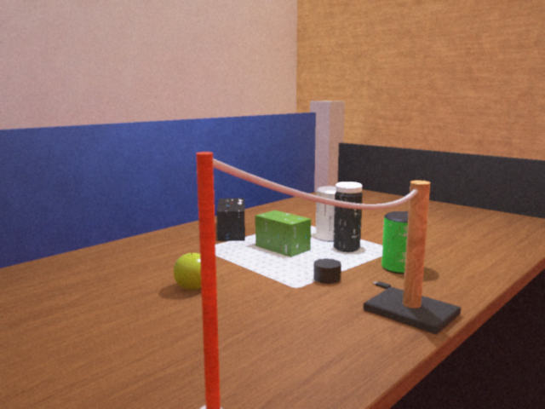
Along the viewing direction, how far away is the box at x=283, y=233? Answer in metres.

1.049 m from the camera.

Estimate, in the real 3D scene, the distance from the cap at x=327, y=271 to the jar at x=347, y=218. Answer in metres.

About 0.191 m, straight-line.

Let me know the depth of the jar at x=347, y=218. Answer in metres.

Close to 1.052 m.

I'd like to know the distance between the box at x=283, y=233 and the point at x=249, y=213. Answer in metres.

Estimated: 0.379 m.

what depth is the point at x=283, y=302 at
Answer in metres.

Estimated at 0.827 m.

